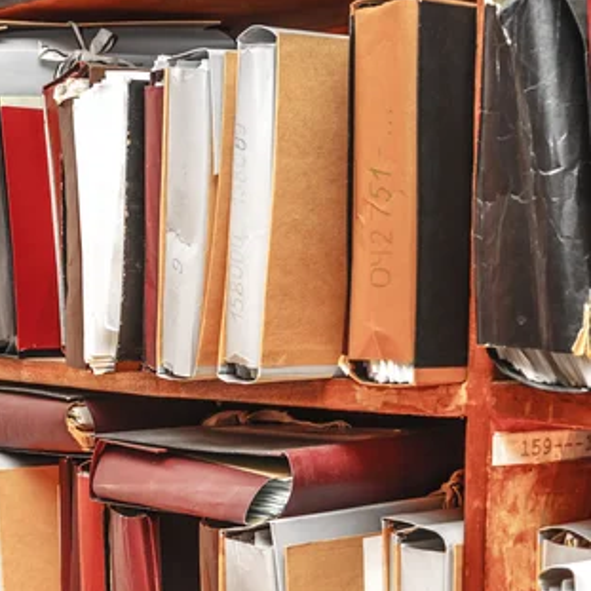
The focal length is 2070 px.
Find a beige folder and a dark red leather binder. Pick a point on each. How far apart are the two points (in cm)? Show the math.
Beige folder: at (287, 209), depth ≈ 174.7 cm
Dark red leather binder: at (261, 447), depth ≈ 187.5 cm
Gap across the image ≈ 19.8 cm
Depth gap = 187.5 − 174.7 = 12.8 cm
Total distance = √(gap across the image² + depth gap²) = √(19.8² + 12.8²) = 23.6 cm
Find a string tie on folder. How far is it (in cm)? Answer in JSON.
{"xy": [82, 54], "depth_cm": 203.7}
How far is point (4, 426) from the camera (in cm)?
220.5
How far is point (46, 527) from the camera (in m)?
2.248
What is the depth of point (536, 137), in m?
1.547
